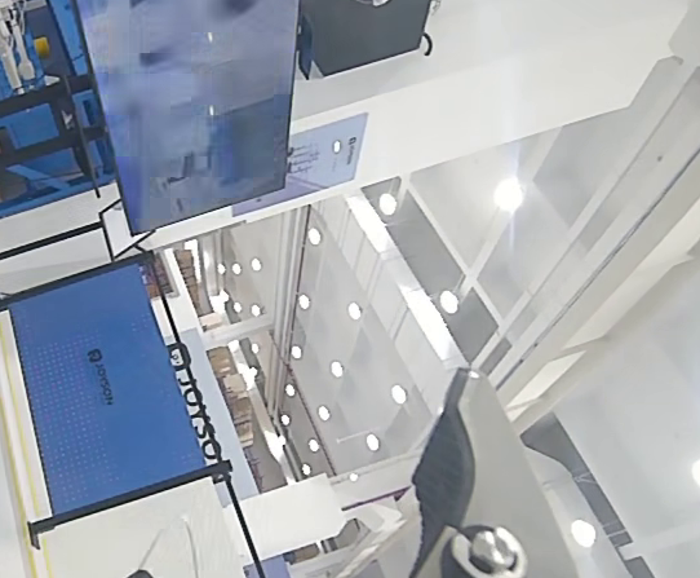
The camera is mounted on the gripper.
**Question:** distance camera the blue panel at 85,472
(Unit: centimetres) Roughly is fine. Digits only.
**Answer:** 319

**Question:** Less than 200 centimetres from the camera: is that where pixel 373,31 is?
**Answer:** No.

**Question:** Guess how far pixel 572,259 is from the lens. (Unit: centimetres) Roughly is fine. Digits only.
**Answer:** 589

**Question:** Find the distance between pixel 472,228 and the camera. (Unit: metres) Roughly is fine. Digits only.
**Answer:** 6.22

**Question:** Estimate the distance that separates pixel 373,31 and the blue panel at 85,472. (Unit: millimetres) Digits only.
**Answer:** 2914

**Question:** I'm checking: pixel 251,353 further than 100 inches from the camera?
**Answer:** Yes.

